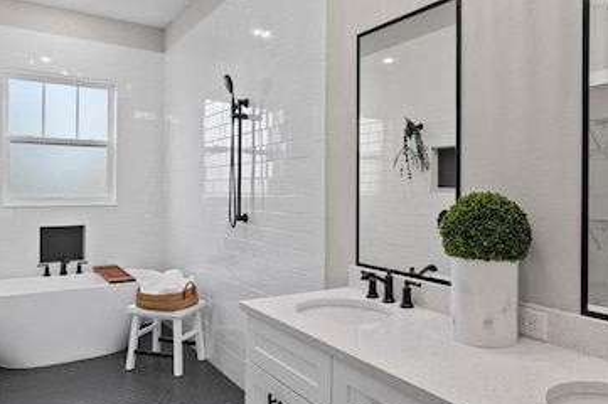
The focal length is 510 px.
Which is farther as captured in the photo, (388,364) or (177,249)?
(177,249)

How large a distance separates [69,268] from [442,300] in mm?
3926

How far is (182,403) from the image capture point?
330 centimetres

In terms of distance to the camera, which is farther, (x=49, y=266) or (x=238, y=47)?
(x=49, y=266)

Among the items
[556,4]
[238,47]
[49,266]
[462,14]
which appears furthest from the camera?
[49,266]

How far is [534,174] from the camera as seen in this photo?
1.55 meters

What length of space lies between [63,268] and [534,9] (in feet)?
14.4

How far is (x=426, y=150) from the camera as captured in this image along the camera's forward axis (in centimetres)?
199

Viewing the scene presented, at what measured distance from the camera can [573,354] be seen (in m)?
1.39

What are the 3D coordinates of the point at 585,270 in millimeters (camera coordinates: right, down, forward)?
(810, 196, 1403)

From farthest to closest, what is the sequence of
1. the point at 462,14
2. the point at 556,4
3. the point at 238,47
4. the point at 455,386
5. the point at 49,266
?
1. the point at 49,266
2. the point at 238,47
3. the point at 462,14
4. the point at 556,4
5. the point at 455,386

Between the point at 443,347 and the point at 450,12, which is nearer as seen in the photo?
the point at 443,347

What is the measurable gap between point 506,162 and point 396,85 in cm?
67

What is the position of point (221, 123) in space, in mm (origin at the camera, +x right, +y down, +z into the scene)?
(-600, -586, 3858)

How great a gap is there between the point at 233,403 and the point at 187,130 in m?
2.35

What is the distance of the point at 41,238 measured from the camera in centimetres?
473

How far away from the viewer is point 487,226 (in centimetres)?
148

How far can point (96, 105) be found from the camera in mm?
4993

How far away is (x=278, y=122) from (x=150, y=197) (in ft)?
8.34

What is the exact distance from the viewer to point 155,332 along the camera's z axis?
164 inches

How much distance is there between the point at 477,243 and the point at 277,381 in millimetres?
907

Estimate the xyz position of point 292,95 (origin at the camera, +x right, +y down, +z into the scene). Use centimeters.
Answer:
(-6, -61, 290)

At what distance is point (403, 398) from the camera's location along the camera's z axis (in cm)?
127
